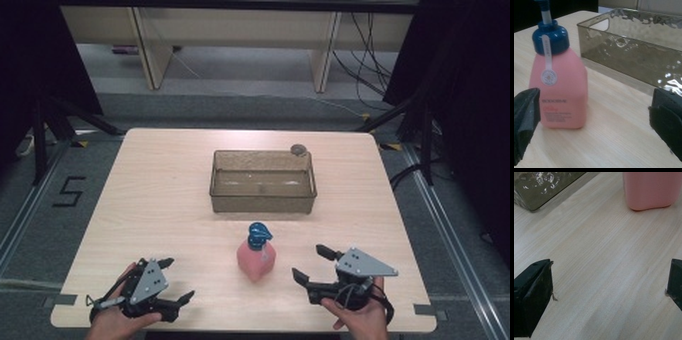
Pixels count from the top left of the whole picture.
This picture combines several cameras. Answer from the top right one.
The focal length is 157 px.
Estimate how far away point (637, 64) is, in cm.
27.3
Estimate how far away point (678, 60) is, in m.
0.218
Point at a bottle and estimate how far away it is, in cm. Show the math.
Pixel: (561, 93)
Edges: (533, 64), (582, 64)
Size in the image = 582 - 533 = 49 px
Real size ≈ 5.6 cm
Distance from the camera = focal length * real size / size in the image = 157 * 5.6 / 49 = 17.9 cm
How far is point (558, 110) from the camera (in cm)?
19.3
